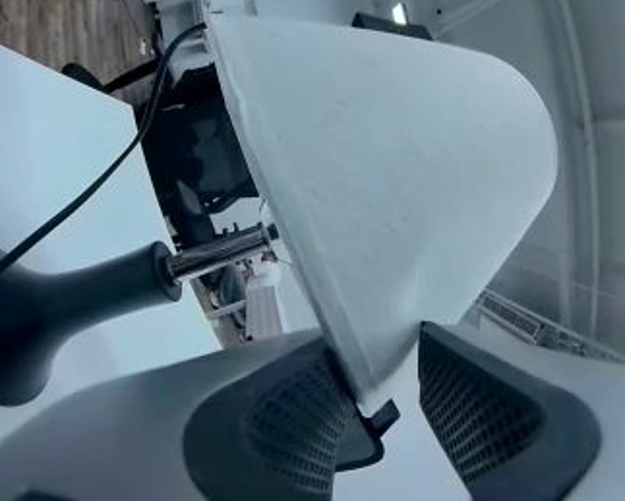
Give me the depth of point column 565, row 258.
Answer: I'd say 7.0 ft.
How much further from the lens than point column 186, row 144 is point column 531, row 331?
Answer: Roughly 4.5 ft farther from the camera.
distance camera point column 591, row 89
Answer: I'd estimate 4.6 ft.
